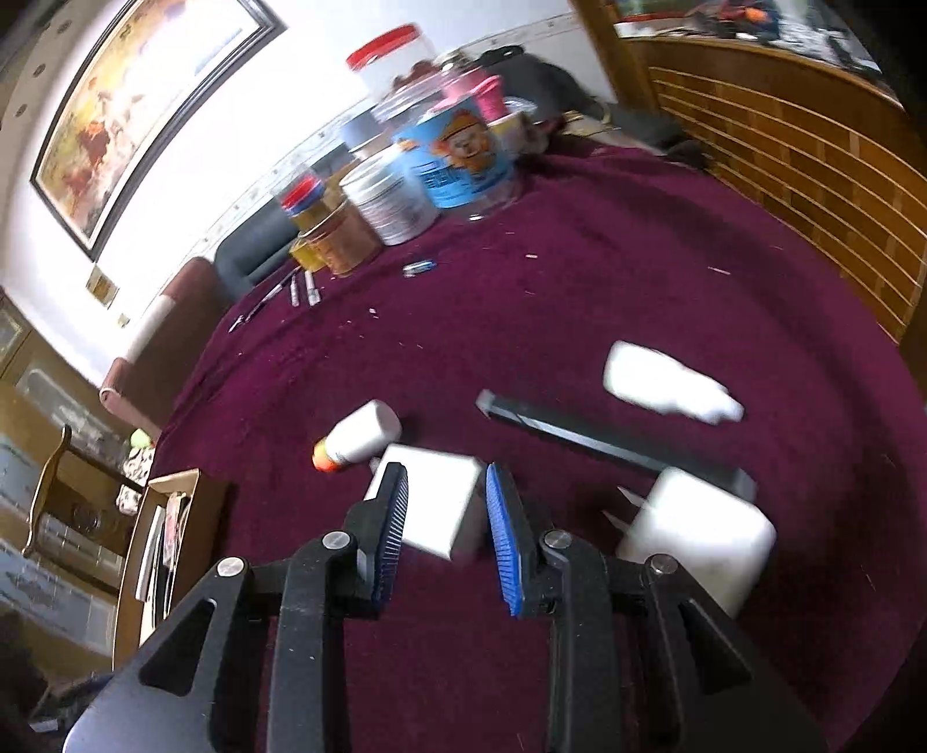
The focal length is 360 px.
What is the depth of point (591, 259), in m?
0.240
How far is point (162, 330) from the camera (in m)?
1.231
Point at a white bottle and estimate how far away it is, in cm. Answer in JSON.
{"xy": [362, 435], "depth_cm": 21.9}
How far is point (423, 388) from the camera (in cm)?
25.0
